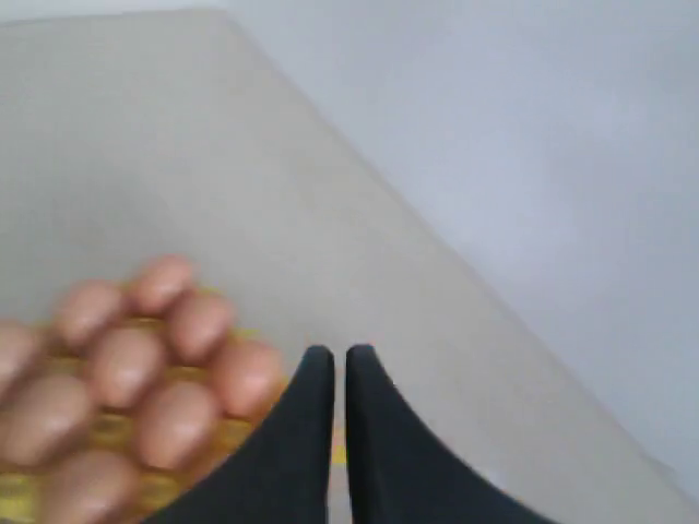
Q: How far back from point <542, 369> is point <443, 169> along the optical axis?
A: 9.1 cm
Q: Range to point <631, 347>?
A: 43.9 cm
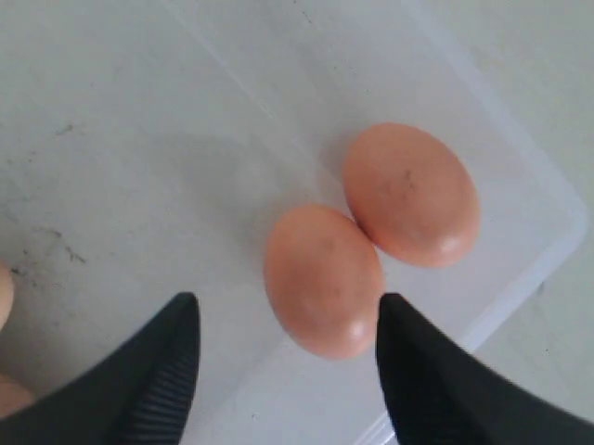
Q: Range to point <222, 156>?
A: 18.4 cm
